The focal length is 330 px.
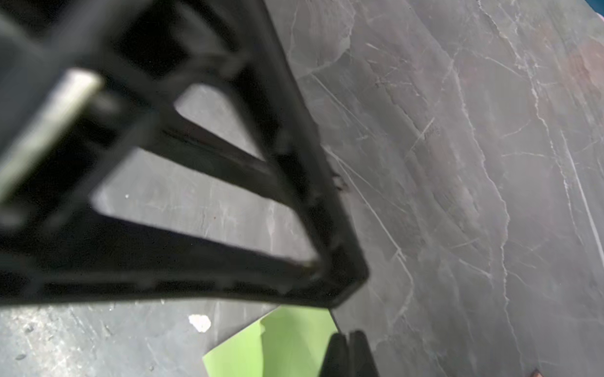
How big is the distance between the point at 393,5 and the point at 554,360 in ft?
1.028

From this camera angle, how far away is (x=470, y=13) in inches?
12.44

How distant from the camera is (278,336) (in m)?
0.218

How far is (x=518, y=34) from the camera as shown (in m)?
0.319

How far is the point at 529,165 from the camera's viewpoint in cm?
27.8

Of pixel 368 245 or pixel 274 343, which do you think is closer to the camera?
pixel 274 343

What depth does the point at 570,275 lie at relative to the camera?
0.841 ft

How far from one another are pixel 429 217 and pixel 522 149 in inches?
4.74

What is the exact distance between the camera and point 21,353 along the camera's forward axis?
20.0 cm

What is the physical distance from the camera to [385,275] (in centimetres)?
23.6

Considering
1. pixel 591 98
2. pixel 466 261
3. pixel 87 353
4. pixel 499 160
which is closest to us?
pixel 87 353

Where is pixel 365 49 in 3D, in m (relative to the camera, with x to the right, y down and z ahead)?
(0.059, -0.117, 0.284)

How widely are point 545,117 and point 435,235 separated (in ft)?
0.572

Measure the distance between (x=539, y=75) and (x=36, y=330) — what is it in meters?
0.444

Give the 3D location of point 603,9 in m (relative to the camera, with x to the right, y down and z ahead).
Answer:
(0.367, -0.203, 0.346)

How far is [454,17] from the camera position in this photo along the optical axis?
0.310m

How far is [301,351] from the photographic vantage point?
0.217m

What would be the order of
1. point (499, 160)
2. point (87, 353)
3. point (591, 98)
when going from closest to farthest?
point (87, 353) < point (499, 160) < point (591, 98)

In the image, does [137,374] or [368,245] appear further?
[368,245]

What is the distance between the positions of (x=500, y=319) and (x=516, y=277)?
35mm

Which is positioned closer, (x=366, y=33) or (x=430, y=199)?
(x=430, y=199)

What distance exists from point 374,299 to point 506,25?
303 millimetres

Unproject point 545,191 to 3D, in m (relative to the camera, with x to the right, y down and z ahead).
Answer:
(0.220, 0.003, 0.274)
